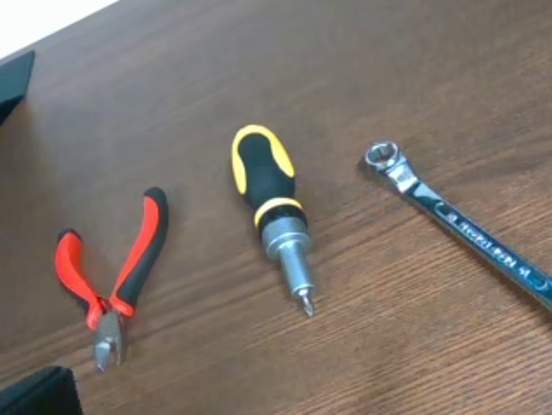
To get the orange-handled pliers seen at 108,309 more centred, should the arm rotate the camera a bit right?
no
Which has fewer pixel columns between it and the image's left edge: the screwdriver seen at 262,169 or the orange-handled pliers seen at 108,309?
the orange-handled pliers
